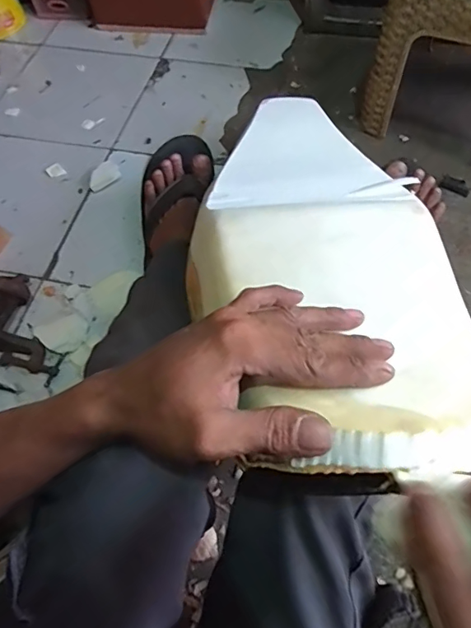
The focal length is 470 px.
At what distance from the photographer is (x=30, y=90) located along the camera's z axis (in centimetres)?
98.1

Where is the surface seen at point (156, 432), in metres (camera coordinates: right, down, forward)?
(-0.040, 0.060, 0.258)

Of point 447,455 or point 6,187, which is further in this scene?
point 6,187

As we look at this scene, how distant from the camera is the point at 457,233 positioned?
29.84 inches

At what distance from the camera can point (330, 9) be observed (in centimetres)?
104.0

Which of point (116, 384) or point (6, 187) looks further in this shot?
point (6, 187)

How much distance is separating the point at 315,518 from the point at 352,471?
0.091 m

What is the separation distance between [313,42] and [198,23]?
269mm

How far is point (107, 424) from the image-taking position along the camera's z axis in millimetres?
273

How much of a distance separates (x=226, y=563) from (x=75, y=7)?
1192 millimetres

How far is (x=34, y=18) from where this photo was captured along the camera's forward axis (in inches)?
42.43

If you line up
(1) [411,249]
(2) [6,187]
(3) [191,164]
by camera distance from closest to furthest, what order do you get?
(1) [411,249] < (3) [191,164] < (2) [6,187]

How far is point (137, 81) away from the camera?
0.977 metres

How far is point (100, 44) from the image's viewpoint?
3.413 ft

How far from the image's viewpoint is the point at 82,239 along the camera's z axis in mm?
806

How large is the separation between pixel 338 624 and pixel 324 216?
31.8cm

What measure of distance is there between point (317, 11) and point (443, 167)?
1.677 ft

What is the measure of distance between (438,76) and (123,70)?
692 millimetres

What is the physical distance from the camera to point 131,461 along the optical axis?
0.992ft

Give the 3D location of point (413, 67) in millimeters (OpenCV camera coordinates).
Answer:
(390, -540, 955)

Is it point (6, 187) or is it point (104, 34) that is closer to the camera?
point (6, 187)

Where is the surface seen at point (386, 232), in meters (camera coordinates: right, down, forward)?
(0.141, -0.076, 0.424)

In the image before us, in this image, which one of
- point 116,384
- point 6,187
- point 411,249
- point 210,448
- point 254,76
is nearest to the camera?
point 210,448
